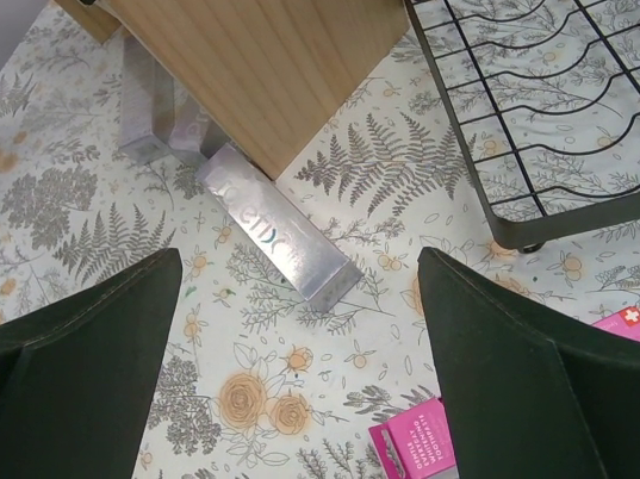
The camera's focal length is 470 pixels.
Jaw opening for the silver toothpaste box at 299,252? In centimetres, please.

4.3 cm

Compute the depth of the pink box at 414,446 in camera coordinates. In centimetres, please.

27.3 cm

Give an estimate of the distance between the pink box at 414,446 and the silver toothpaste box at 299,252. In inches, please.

5.8 in

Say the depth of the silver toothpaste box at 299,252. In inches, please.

13.8 in

